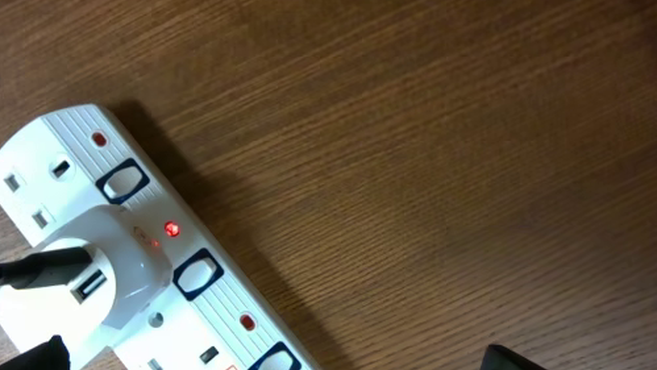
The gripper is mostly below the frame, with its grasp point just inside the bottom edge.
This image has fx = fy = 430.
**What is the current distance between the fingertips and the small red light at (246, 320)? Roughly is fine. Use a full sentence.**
The distance separating the small red light at (246, 320) from the fingertips is 0.10 metres.

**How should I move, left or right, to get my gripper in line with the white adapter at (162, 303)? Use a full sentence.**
The white adapter at (162, 303) lies to the gripper's left.

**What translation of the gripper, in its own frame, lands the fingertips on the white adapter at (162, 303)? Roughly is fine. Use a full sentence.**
In the end effector's own frame, reaching the white adapter at (162, 303) takes a move of 0.05 metres to the left, 0.05 metres down and 0.08 metres forward.

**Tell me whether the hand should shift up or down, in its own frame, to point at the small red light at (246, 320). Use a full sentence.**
In the tool frame, the vertical direction toward the small red light at (246, 320) is down.

